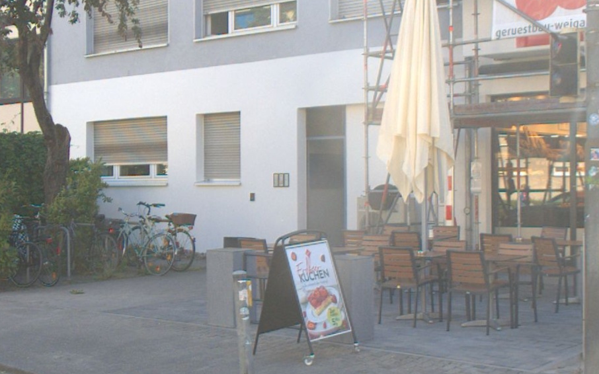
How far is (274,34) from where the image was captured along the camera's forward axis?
68.2 feet

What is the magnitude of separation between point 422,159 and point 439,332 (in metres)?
2.62

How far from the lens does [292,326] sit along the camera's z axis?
34.6ft

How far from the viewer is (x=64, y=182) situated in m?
18.4

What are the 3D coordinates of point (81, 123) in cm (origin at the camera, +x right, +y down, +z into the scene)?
(-501, -138, 2424)

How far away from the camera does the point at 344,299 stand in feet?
34.3

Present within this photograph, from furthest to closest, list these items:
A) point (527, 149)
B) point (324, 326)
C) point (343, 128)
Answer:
point (343, 128)
point (527, 149)
point (324, 326)

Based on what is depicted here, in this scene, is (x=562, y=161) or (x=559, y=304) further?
(x=562, y=161)

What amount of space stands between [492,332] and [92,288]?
6.73 metres

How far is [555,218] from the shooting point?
17652mm

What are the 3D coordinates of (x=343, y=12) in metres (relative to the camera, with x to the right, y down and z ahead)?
(0.80, -3.10, 20.01)

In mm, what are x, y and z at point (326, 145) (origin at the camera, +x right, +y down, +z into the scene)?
(529, -810, 21627)

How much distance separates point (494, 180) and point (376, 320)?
6.48 metres

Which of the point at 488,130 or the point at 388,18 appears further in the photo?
the point at 488,130

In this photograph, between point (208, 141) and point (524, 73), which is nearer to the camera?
point (524, 73)

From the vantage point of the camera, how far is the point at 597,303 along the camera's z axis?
9397mm

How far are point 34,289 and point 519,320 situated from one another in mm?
7476

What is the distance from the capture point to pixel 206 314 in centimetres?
1298

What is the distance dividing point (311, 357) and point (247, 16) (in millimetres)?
14649

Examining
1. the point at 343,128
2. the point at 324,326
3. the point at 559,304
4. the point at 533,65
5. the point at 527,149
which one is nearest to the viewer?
the point at 324,326

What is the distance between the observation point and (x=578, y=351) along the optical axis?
1034 cm

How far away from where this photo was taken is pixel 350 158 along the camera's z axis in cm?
1992

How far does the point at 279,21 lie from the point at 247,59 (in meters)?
0.96
